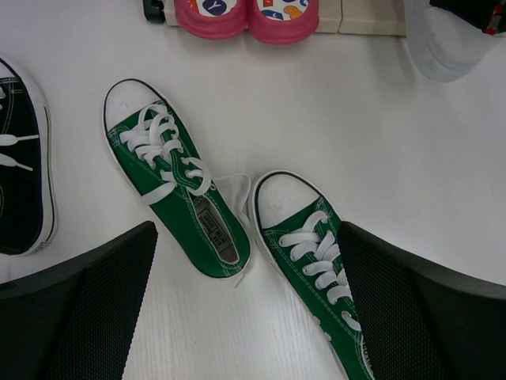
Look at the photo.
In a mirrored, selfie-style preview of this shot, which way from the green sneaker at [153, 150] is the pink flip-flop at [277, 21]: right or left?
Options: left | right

left

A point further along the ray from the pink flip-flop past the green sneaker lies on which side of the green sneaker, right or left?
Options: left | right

left

